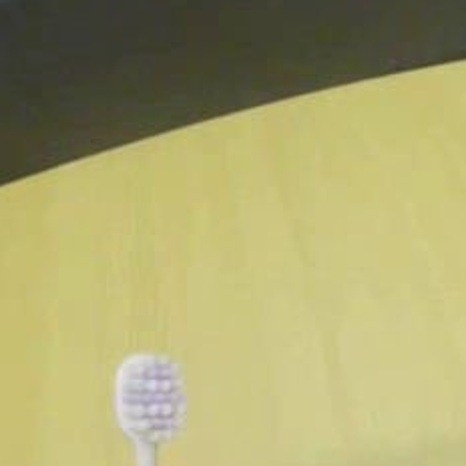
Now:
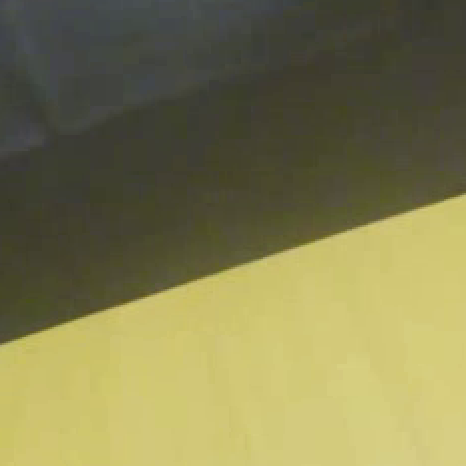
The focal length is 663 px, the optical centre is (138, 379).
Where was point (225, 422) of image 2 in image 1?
[148, 309]
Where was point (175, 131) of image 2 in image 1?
[108, 3]
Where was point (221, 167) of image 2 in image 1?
[158, 37]
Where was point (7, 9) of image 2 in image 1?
out of view
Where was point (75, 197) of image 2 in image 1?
[6, 68]
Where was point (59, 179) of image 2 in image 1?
out of view
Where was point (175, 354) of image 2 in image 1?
[107, 228]
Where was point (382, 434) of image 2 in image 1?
[292, 338]
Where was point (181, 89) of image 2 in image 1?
out of view
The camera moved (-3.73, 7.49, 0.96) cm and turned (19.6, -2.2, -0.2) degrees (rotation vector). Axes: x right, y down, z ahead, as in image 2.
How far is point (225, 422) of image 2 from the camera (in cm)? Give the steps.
Same point in image 1: (148, 309)
Lens distortion: too large to triangulate
Depth by eye: about 48.2 cm
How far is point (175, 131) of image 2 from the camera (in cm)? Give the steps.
Same point in image 1: (108, 3)
Lens distortion: too large to triangulate
Depth by eye: about 55.9 cm
